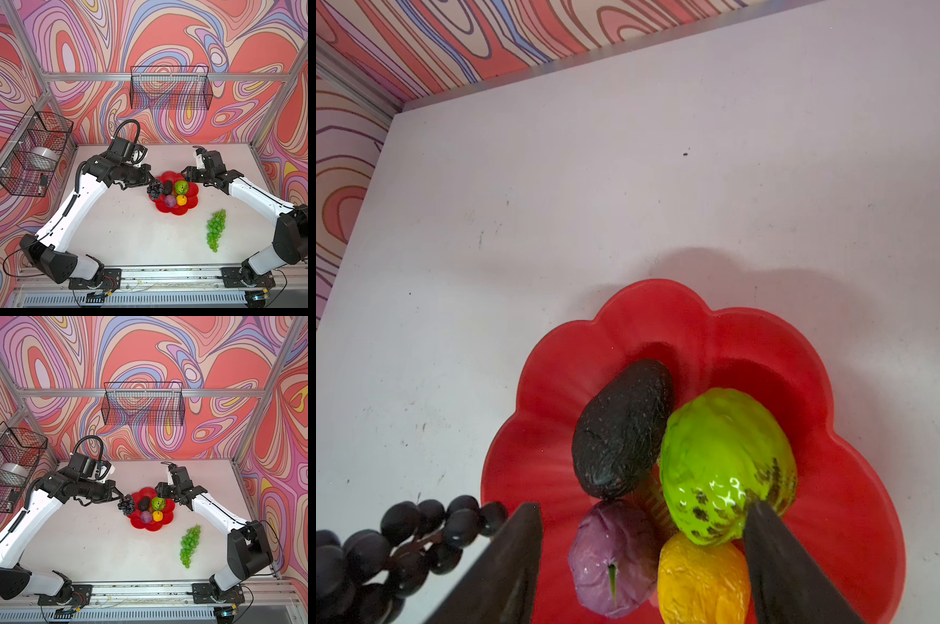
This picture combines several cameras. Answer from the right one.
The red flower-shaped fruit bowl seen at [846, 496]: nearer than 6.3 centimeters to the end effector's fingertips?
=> No
